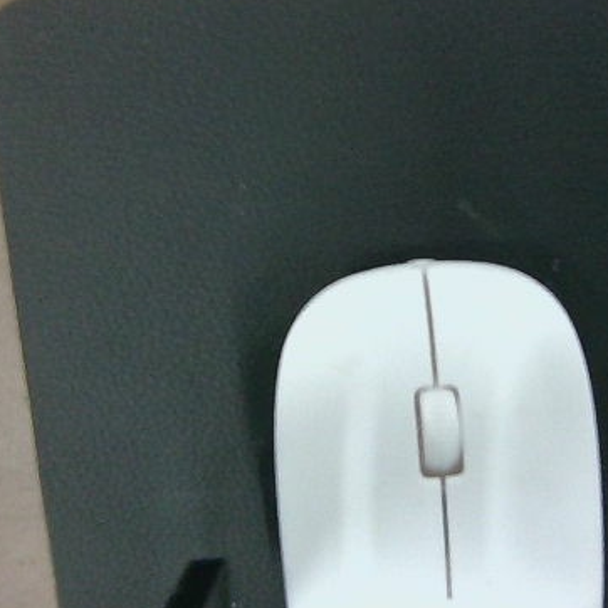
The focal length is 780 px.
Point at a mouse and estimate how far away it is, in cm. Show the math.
Pixel: (437, 456)
Edge pixels: (276, 479), (600, 479)
Size in the image = 600 - 276 = 324 px
Real size ~ 5.8 cm
Distance from the camera = focal length * real size / size in the image = 780 * 5.8 / 324 = 14.0 cm
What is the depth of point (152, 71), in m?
0.137
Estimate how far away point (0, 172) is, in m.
0.140
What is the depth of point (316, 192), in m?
0.144
